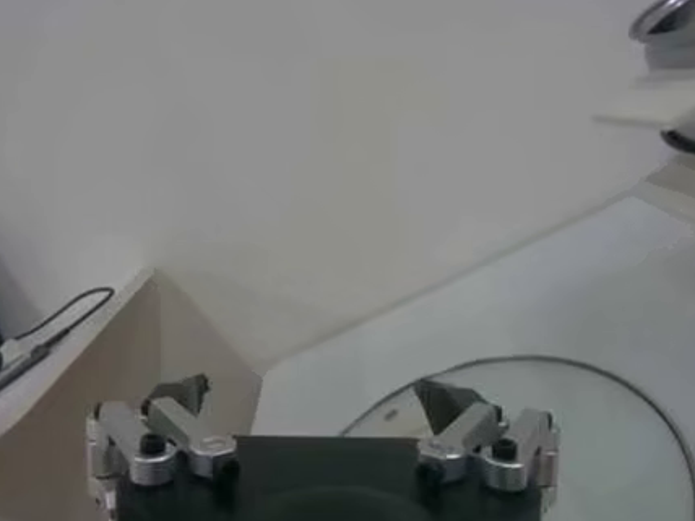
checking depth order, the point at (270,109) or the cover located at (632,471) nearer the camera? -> The cover located at (632,471).
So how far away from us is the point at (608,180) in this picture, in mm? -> 653 mm.
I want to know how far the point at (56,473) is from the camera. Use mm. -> 795 mm.
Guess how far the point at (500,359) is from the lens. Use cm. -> 50.3 cm.
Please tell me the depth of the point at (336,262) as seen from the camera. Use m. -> 0.686 m.
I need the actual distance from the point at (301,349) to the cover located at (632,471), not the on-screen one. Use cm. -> 44.4 cm.
